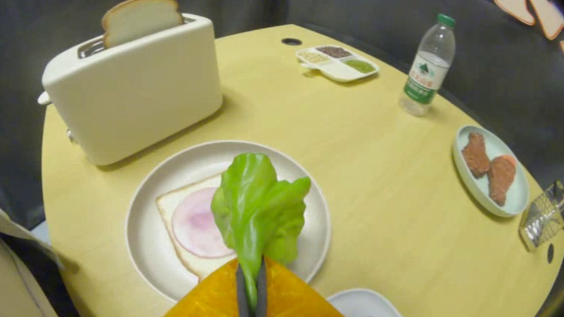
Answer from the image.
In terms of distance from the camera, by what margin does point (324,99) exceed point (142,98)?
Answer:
17.6 cm
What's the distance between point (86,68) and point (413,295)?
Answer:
44.1 cm
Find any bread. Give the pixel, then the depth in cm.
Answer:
(169,205), 22.3 cm
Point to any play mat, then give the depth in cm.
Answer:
can't see any play mat
